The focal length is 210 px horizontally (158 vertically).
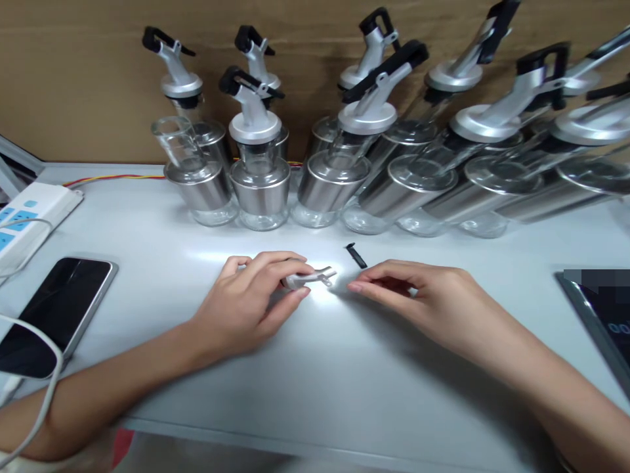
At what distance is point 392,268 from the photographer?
0.661 feet

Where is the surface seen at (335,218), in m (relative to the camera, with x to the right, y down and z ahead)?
(0.022, -0.030, 0.281)

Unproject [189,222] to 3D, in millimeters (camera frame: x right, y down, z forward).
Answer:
(-165, -25, 241)

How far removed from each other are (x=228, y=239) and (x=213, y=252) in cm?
2.9

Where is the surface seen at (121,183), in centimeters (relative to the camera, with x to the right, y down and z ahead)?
(-28.8, -10.7, 24.3)

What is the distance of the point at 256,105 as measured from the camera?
0.376 feet

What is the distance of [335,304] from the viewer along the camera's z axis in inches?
9.29

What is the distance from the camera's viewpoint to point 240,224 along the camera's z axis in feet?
0.835

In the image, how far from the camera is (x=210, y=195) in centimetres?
19.5

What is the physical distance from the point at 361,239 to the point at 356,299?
0.090 metres

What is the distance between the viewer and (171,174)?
160 millimetres

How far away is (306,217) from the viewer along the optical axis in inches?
10.76

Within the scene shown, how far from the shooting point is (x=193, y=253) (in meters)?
0.227

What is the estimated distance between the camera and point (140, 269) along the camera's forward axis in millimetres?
204

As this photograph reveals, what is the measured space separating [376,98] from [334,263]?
19.0 cm
